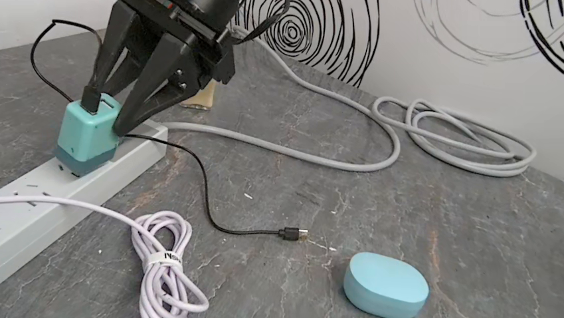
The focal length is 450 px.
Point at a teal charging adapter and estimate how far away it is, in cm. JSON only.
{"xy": [89, 142], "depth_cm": 31.8}
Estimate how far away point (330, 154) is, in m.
0.505
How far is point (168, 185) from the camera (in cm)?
40.7
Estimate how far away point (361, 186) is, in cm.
46.4
